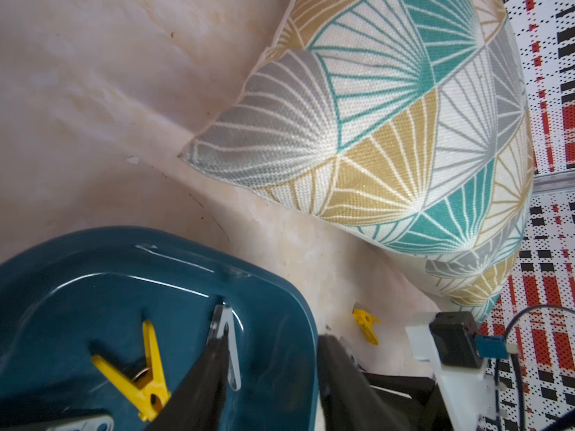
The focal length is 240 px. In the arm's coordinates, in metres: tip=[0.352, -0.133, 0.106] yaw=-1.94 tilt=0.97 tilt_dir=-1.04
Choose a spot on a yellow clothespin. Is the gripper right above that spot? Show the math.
Yellow clothespin: pixel (139, 391)
Going straight down, the gripper lands at: (180, 319)
Offset right in the picture ~ -0.024 m
Offset up in the picture ~ -0.031 m
Picture right, in the arm's axes = (cos(yaw), sin(yaw)) = (cos(-1.94), sin(-1.94)) = (-0.361, -0.933)
Picture up, in the arm's axes = (-sin(yaw), cos(yaw)) = (0.933, -0.361)
Move = offset right * picture right + offset up * picture up = -0.024 * (-0.361, -0.933) + (-0.031) * (0.933, -0.361) = (-0.020, 0.034) m
Target = tip + move = (0.352, -0.133) + (-0.020, 0.034) = (0.332, -0.099) m
Distance to move = sqrt((-0.020)**2 + 0.034**2) = 0.039 m
Lined up (within 0.02 m)? 0.039 >= 0.02, so no
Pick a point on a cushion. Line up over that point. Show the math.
Cushion: pixel (375, 130)
Going straight down, the gripper lands at: (180, 319)
Offset right in the picture ~ 0.046 m
Offset up in the picture ~ 0.094 m
Picture right, in the arm's axes = (cos(yaw), sin(yaw)) = (cos(-1.94), sin(-1.94)) = (-0.361, -0.933)
Picture up, in the arm's axes = (-sin(yaw), cos(yaw)) = (0.933, -0.361)
Move = offset right * picture right + offset up * picture up = 0.046 * (-0.361, -0.933) + 0.094 * (0.933, -0.361) = (0.071, -0.077) m
Target = tip + move = (0.352, -0.133) + (0.071, -0.077) = (0.423, -0.210) m
Distance to move = sqrt(0.071**2 + (-0.077)**2) = 0.105 m
Lined up before the move (within 0.02 m)? 0.105 >= 0.02, so no
